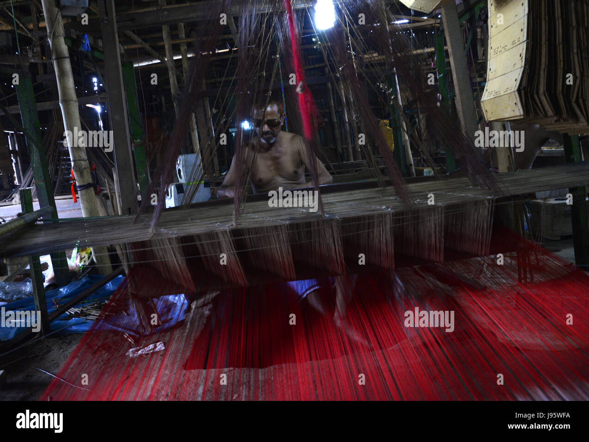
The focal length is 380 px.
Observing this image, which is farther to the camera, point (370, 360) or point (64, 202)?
point (64, 202)

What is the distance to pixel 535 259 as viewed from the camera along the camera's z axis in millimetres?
1931

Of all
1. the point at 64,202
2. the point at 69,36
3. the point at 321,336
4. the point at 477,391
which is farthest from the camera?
the point at 64,202

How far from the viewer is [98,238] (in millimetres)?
1567

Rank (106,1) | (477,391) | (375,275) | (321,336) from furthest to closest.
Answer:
(106,1)
(375,275)
(321,336)
(477,391)

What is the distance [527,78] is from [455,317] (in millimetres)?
1249

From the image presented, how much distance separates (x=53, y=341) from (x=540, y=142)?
543 cm

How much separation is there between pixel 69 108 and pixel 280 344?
493 cm

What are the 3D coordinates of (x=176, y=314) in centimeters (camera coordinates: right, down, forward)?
(-63, 50, 201)

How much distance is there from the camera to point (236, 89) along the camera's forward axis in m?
1.76

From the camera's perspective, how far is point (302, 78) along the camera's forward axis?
1.77m

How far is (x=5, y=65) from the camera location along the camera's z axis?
7.32m

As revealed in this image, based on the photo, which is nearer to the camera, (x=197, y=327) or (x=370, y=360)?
(x=370, y=360)

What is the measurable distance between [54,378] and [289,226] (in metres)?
1.15

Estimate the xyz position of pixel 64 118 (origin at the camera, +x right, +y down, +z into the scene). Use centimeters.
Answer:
(-311, -139, 508)

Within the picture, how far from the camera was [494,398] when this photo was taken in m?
1.27

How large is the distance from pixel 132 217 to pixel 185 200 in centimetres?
34

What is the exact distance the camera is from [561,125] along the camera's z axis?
204 cm

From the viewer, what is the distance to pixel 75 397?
1.40m

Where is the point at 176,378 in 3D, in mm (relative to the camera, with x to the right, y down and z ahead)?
(-487, 648, 1551)

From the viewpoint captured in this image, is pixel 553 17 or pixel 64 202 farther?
pixel 64 202

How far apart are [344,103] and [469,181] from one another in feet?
3.15

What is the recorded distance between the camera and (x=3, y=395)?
262cm
